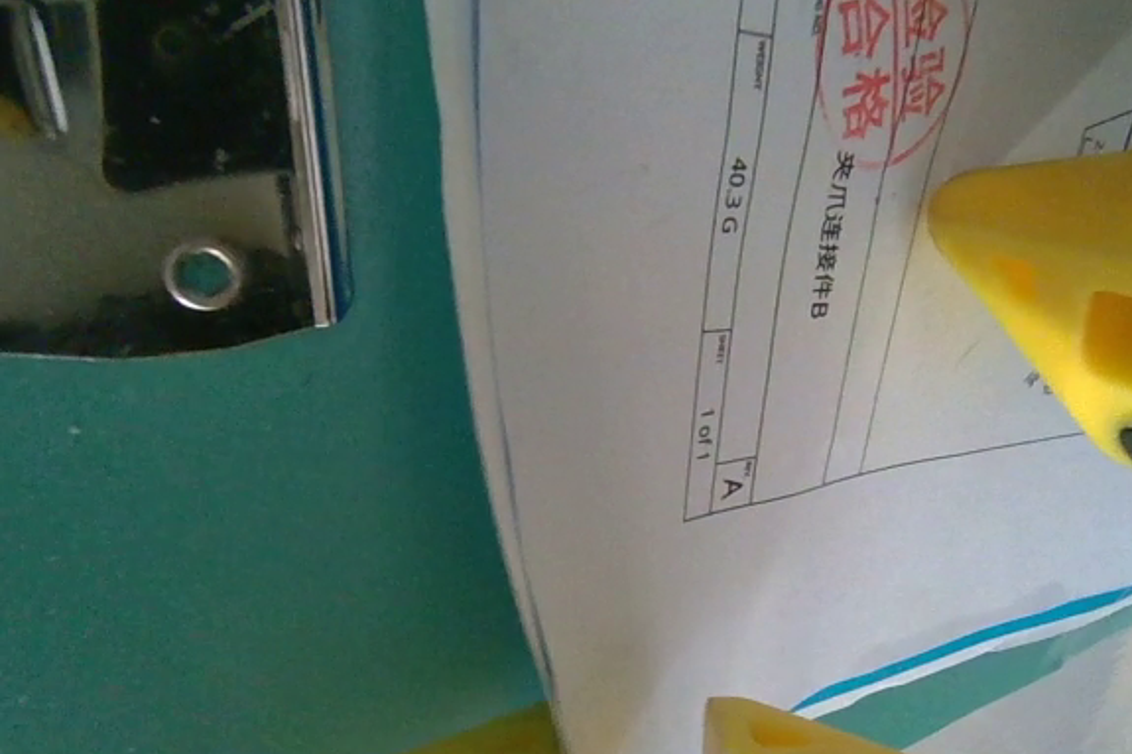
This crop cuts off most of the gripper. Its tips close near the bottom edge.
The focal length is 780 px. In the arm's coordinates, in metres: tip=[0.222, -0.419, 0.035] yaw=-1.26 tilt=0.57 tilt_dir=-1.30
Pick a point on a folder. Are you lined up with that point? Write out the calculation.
Folder: at (611, 371)
Spot straight below the gripper: (590, 672)
Offset right in the image ~ 0.005 m
Offset up in the image ~ 0.041 m
Image right, in the arm's axes = (cos(yaw), sin(yaw)) = (cos(-1.26), sin(-1.26)) = (0.306, -0.952)
Image up, in the arm's axes = (-sin(yaw), cos(yaw)) = (0.952, 0.306)
Move = offset right * image right + offset up * image up = 0.005 * (0.306, -0.952) + 0.041 * (0.952, 0.306) = (0.041, 0.008) m
New position = tip + move = (0.222, -0.419) + (0.041, 0.008) = (0.263, -0.411) m
Length of the move = sqrt(0.041**2 + 0.008**2) = 0.042 m
Lined up (within 0.02 m)? 0.042 >= 0.02, so no
